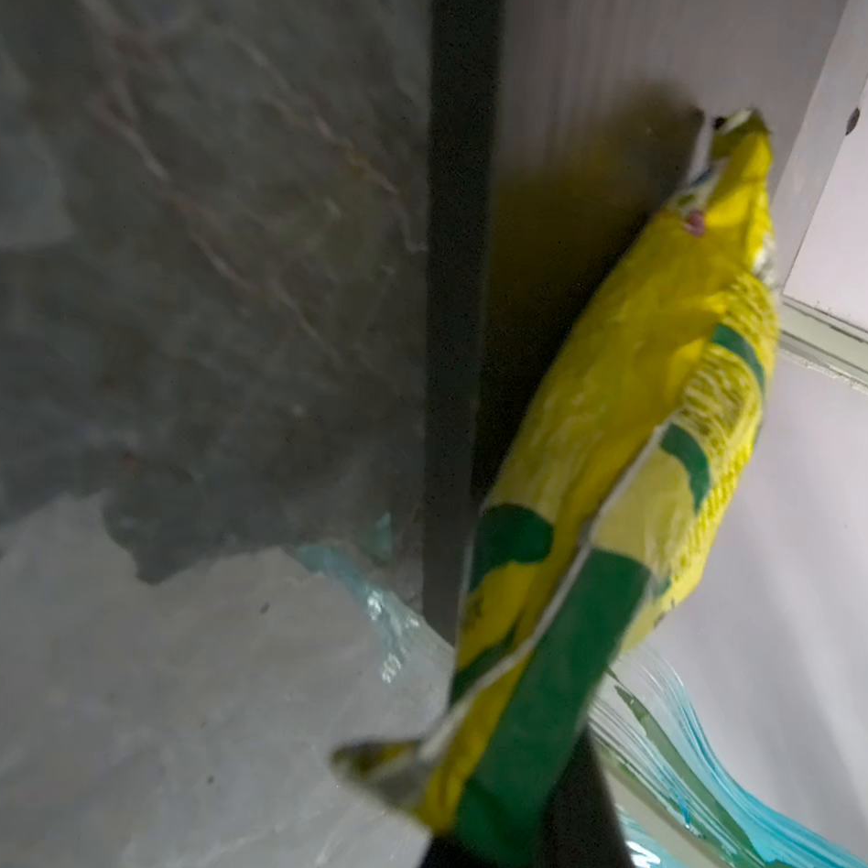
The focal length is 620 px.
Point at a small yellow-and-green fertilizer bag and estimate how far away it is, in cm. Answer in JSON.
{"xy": [644, 434], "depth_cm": 9.1}
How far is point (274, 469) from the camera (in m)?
0.09
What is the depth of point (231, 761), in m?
0.11
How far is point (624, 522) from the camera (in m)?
0.08
